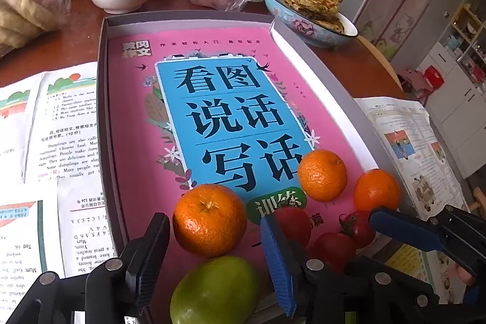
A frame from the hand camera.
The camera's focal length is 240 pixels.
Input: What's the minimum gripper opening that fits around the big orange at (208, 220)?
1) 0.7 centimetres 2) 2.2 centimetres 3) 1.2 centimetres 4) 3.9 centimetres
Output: 4
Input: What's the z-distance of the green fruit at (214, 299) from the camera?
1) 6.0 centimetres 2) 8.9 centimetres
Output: 2
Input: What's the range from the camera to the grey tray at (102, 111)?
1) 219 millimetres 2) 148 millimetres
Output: 2
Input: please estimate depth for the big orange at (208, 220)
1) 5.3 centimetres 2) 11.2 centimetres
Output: 2
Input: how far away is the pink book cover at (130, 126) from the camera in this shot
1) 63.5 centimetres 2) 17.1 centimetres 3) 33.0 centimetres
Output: 2
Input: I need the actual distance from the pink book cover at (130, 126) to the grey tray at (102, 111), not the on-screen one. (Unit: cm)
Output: 2.8 centimetres
